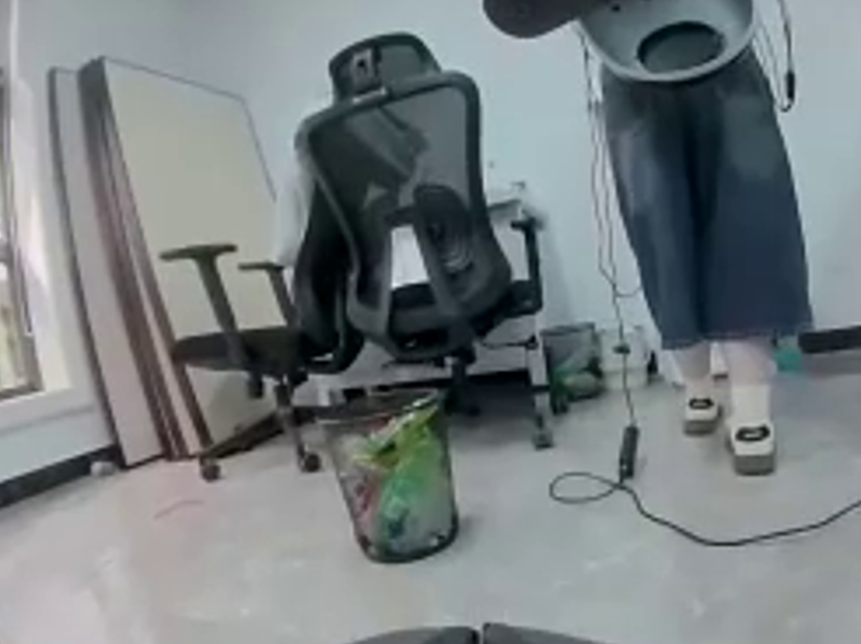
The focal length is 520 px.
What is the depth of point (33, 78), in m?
1.875
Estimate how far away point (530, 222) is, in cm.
162.7
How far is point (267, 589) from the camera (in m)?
0.890
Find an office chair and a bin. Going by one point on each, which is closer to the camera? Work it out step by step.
Office chair: pixel (418, 253), depth ~ 141.1 cm
Bin: pixel (386, 484), depth ~ 92.3 cm
Depths: 92.3 < 141.1
Closer: bin
